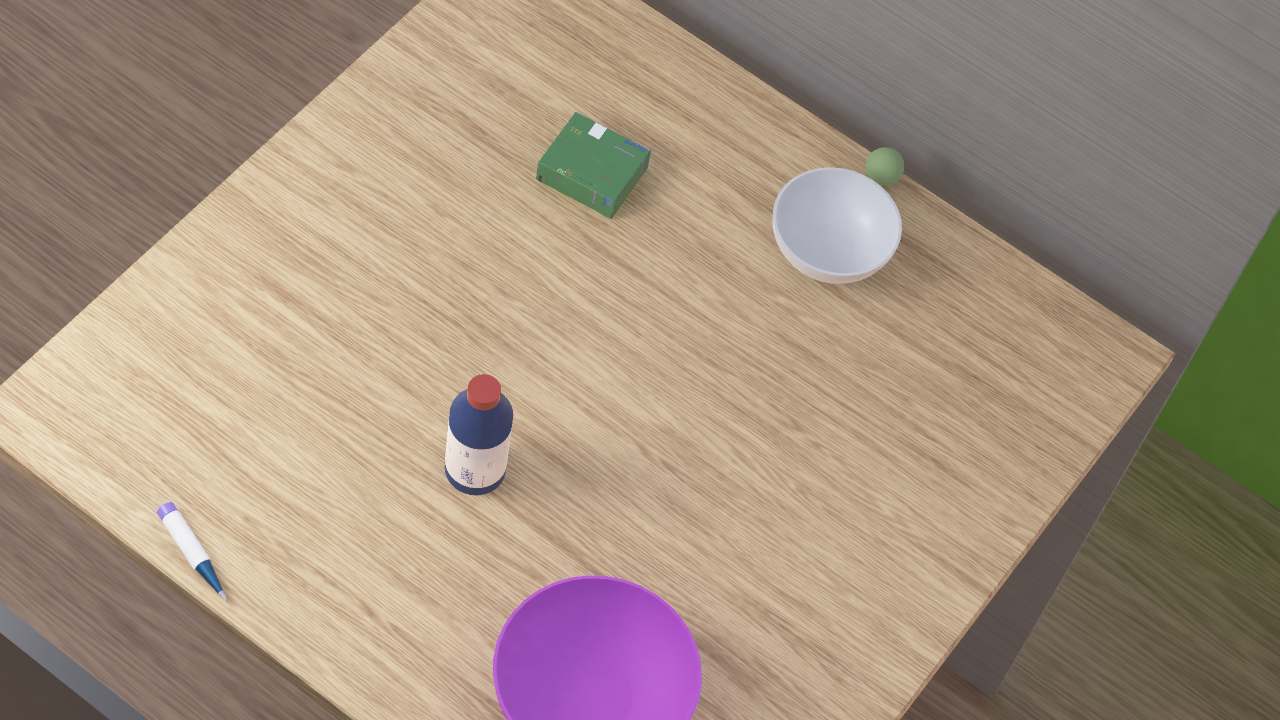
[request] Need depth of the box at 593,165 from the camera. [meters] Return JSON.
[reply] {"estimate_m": 2.51}
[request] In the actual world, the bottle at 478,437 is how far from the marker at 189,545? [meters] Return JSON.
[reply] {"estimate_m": 0.28}
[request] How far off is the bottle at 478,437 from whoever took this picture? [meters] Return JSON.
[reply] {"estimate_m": 2.24}
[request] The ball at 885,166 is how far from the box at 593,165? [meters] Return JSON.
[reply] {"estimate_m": 0.30}
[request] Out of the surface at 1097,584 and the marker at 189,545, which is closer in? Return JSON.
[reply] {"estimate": "marker at 189,545"}
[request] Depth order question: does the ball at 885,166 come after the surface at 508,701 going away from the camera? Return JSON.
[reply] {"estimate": true}
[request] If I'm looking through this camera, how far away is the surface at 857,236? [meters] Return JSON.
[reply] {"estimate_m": 2.53}
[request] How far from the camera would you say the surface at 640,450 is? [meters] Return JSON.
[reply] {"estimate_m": 2.38}
